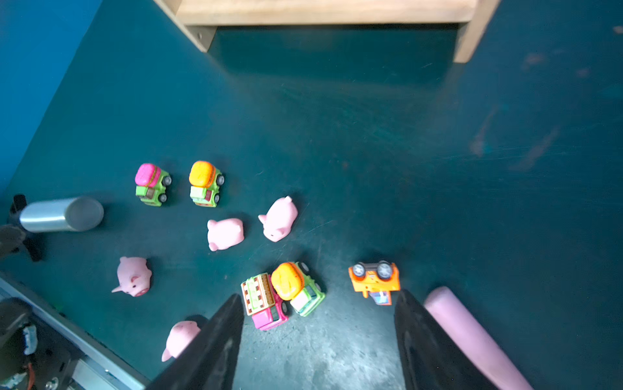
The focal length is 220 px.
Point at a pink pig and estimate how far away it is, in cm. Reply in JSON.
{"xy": [133, 271], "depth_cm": 27.4}
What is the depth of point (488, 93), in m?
0.234
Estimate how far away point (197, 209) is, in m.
0.301
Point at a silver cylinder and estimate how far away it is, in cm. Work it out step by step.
Pixel: (76, 214)
Opposite edges: (59, 199), (63, 230)
Span in the image = √((63 - 59)² + (230 - 199)²) = 31 px
Physical span ≈ 4.2 cm
Distance from the camera = focal length · physical span / span in the image = 220 · 4.2 / 31 = 29.8 cm
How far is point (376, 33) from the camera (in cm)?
29.0
